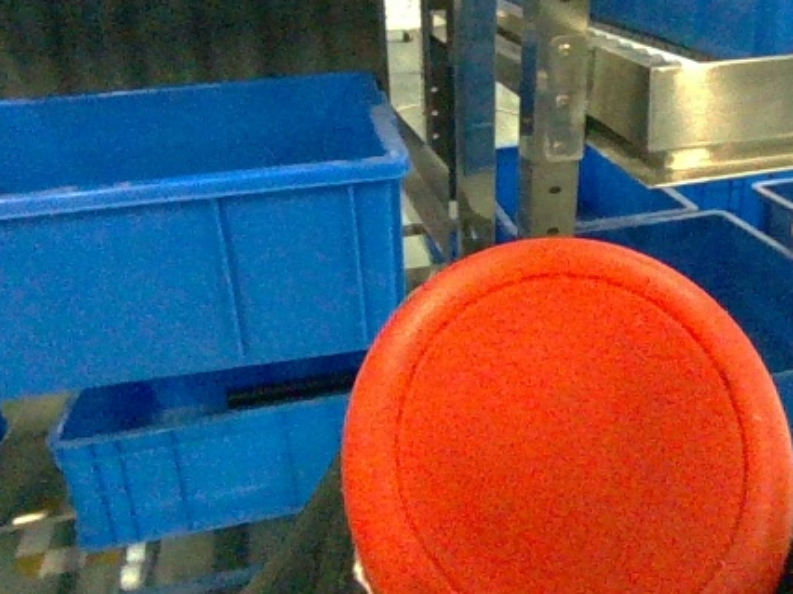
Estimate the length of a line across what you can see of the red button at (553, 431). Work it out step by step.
Real size ≈ 4.0 cm
Endpoints: (345, 431), (790, 431)
Size in the image = 790 - 345 = 445 px
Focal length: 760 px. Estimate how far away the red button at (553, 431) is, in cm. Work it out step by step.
Distance from the camera = focal length · real size / size in the image = 760 · 4.0 / 445 = 6.8 cm
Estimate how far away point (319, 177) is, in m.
0.53
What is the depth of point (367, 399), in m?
0.07
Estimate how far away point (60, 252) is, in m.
0.52
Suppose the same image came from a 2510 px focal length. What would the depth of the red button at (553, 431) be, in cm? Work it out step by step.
Distance from the camera = focal length · real size / size in the image = 2510 · 4.0 / 445 = 22.6 cm
